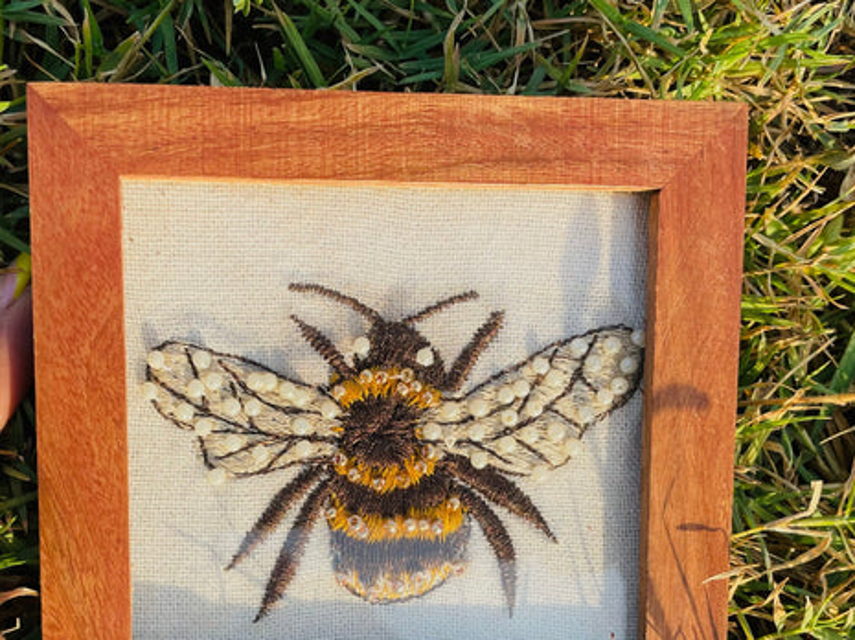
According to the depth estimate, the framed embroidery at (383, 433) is 0.295m from the camera.
